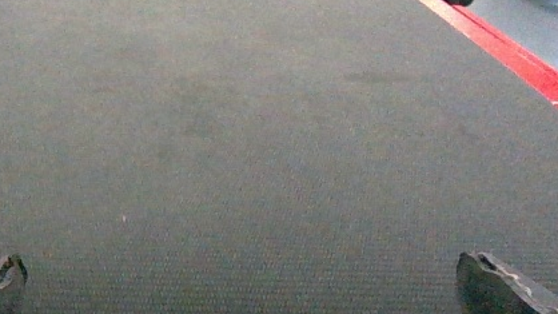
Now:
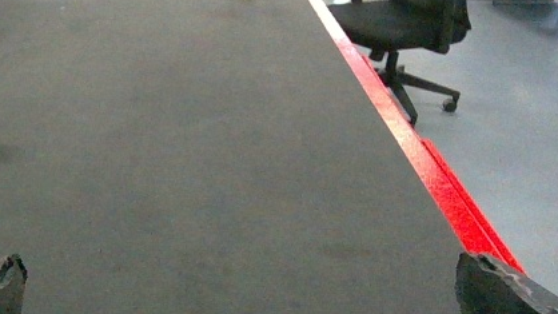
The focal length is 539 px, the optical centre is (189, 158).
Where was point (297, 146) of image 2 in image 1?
[310, 10]
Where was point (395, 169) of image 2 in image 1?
[426, 26]
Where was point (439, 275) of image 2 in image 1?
[493, 99]
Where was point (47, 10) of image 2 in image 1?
out of view
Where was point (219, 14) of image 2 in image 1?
out of view
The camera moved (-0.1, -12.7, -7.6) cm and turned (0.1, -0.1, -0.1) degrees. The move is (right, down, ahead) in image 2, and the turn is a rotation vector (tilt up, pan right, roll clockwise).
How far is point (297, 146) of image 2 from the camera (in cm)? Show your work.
Same point in image 1: (310, 10)
Lens distortion: small
Without the rotation = (310, 10) rotated by (-0.1, 0.1, 0.1) degrees = (311, 11)
Parallax in y = 11 − 146 = -135 px
Pixels from centre = 11 − 158 = -147 px
Depth = (focal length × move down − pixels from centre × move ahead) ÷ parallax = (539 × (-12.7) − (-147) × (-7.6)) ÷ (-135) = (-6845.3 − 1117.2) ÷ (-135) = -7962.5 ÷ (-135) = 59.0 cm
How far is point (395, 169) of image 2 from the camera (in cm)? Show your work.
Same point in image 1: (426, 26)
Lens distortion: small
Without the rotation = (426, 26) rotated by (-0.1, 0.1, 0.1) degrees = (427, 27)
Parallax in y = 27 − 169 = -142 px
Pixels from centre = 27 − 158 = -131 px
Depth = (focal length × move down − pixels from centre × move ahead) ÷ parallax = (539 × (-12.7) − (-131) × (-7.6)) ÷ (-142) = (-6845.3 − 995.6) ÷ (-142) = -7840.9 ÷ (-142) = 55.2 cm
